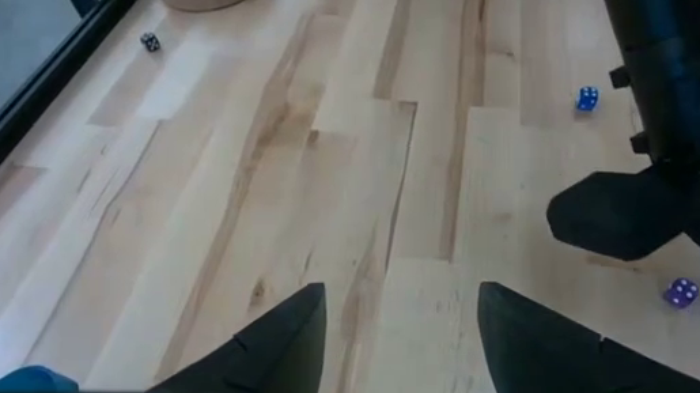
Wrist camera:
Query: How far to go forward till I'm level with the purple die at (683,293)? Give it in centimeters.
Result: 13.7 cm
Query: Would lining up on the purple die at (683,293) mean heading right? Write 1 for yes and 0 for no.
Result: 1
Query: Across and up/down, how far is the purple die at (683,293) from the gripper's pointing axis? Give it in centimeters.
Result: right: 18.2 cm / down: 7.5 cm
